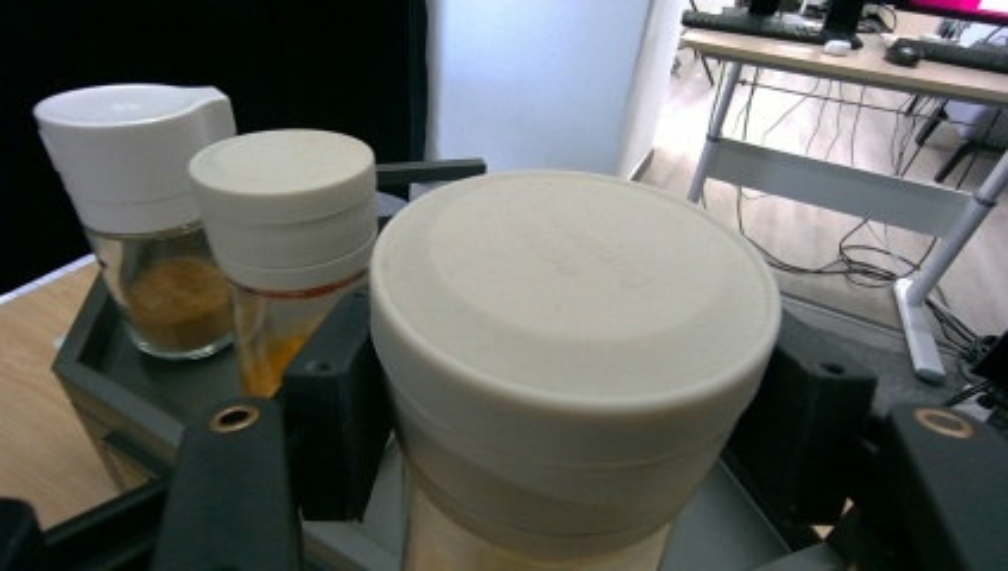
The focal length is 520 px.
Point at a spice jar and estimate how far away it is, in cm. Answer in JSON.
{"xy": [124, 134], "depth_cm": 20.2}
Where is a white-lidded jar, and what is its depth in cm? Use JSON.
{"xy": [576, 305], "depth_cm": 5.8}
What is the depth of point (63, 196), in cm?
113.2
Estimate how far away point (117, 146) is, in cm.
20.3
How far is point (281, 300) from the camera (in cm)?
17.0
